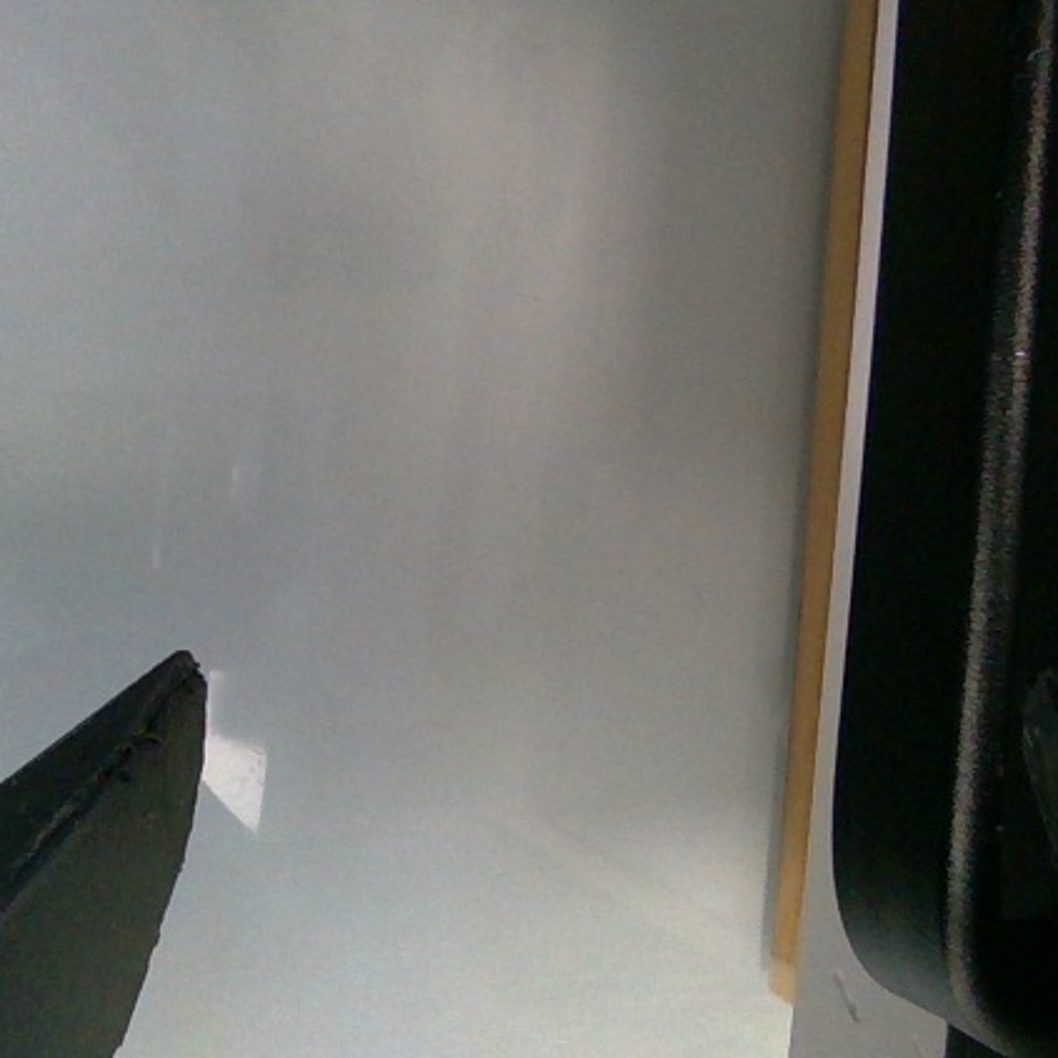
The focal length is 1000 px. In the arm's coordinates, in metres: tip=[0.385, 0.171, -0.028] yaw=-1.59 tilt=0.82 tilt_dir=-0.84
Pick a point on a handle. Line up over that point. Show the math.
Handle: at (1009, 491)
Where the gripper would land: (184, 579)
Offset right in the picture ≈ 0.017 m
Offset up in the picture ≈ 0.021 m
Picture right, in the arm's axes = (cos(yaw), sin(yaw)) = (cos(-1.59), sin(-1.59)) = (-0.019, -1.000)
Picture up, in the arm's axes = (-sin(yaw), cos(yaw)) = (1.000, -0.019)
Move = offset right × picture right + offset up × picture up = 0.017 × (-0.019, -1.000) + 0.021 × (1.000, -0.019) = (0.021, -0.017) m
Goal = tip + move = (0.385, 0.171) + (0.021, -0.017) = (0.406, 0.154) m
Distance to move = √(0.021² + (-0.017)²) = 0.027 m
Already lined up (within 0.02 m)? 0.027 ≥ 0.02, so no
